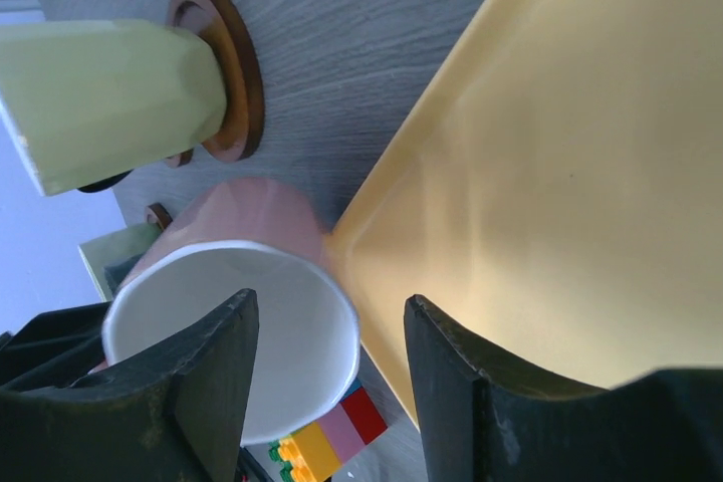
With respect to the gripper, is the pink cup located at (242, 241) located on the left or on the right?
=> Left.
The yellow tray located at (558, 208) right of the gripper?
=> Yes.
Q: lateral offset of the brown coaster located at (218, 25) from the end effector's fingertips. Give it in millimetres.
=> Left: 63 millimetres.
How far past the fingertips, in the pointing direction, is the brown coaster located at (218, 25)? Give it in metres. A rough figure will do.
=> 0.16 metres.
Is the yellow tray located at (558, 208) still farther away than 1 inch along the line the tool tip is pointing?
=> No.
